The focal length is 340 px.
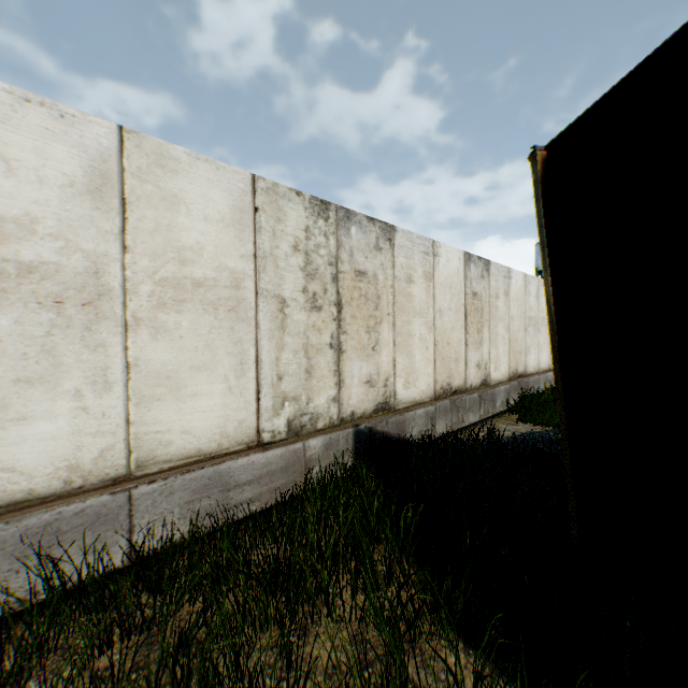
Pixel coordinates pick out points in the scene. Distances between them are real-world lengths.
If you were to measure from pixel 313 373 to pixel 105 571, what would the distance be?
2594 mm

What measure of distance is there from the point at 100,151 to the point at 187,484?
2.92 meters

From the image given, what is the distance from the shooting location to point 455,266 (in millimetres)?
6875

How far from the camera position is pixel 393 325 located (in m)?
5.47

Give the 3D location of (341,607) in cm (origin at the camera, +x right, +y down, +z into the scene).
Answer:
(-2, 199, 260)

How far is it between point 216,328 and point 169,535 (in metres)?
1.93

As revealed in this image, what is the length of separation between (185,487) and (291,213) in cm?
312

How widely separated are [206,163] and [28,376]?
2.36 metres

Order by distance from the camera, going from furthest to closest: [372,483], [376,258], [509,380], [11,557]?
[509,380], [376,258], [372,483], [11,557]

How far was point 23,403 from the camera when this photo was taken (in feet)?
7.98

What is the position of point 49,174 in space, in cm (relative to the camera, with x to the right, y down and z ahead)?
(-216, -124, 253)

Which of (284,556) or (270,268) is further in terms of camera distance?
(270,268)

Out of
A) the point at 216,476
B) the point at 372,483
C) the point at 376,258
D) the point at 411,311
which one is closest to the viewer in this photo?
the point at 216,476

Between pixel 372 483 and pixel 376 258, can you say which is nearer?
pixel 372 483

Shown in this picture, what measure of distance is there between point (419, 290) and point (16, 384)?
522cm

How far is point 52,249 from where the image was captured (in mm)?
2537

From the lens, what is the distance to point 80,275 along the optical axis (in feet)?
8.71

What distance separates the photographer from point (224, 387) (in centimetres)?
348

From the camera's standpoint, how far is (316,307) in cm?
433

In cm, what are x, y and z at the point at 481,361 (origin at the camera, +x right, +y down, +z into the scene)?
(309, 40, 775)

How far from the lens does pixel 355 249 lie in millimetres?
4824

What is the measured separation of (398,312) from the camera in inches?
218

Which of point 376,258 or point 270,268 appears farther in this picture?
point 376,258
